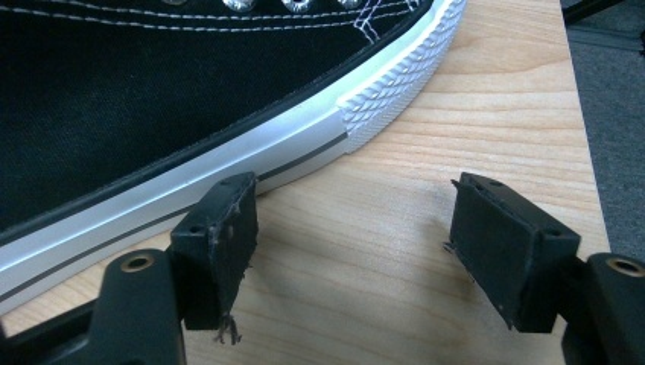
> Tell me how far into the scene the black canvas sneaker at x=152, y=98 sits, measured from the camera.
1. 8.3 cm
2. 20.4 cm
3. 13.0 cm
1
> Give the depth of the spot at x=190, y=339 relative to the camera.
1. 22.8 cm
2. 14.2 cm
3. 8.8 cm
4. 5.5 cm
3
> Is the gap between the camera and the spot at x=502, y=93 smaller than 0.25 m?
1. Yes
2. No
1
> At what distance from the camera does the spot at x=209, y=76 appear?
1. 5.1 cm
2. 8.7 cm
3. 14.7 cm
2
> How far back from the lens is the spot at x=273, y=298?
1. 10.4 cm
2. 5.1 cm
1
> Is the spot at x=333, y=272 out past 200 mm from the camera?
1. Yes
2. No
2
